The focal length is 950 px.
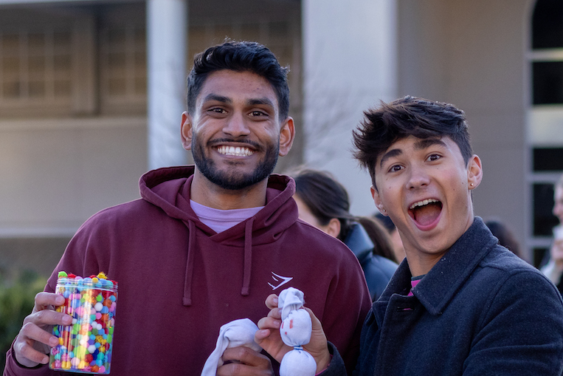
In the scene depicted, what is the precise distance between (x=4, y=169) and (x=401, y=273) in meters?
26.8

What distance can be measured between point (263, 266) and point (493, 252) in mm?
764

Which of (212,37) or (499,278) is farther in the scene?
(212,37)

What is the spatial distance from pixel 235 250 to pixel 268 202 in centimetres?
25

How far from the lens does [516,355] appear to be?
2.26 m

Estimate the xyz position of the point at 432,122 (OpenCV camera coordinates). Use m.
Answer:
(0.41, -0.18, 2.59)

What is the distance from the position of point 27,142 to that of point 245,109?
85.7ft

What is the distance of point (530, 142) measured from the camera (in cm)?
2248

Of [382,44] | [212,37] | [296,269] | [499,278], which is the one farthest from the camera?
[212,37]

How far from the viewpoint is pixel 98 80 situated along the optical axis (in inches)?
1081

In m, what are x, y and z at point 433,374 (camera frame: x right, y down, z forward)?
(0.39, 0.48, 2.44)

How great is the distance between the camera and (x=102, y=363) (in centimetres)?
266

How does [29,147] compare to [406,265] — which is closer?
[406,265]

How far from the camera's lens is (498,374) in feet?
7.39

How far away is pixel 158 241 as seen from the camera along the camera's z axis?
9.95 feet

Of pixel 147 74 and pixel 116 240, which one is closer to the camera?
pixel 116 240

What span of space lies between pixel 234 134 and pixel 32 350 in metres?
0.89

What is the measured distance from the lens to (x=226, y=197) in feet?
10.2

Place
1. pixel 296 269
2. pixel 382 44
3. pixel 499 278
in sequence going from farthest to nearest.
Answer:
pixel 382 44, pixel 296 269, pixel 499 278

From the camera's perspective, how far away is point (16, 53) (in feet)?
92.5

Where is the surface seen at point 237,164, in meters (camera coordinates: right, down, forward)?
(-0.14, -0.07, 3.03)

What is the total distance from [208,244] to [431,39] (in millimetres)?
19539

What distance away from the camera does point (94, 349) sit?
8.70ft
